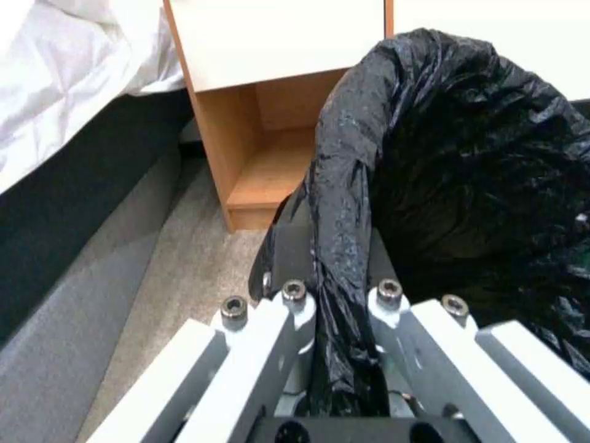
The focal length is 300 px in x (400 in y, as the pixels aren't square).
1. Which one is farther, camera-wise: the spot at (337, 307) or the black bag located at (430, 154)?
the black bag located at (430, 154)
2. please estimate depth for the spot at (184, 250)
around 29.7 inches
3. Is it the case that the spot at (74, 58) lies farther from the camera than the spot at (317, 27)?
no
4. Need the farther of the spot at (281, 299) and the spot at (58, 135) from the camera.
the spot at (58, 135)
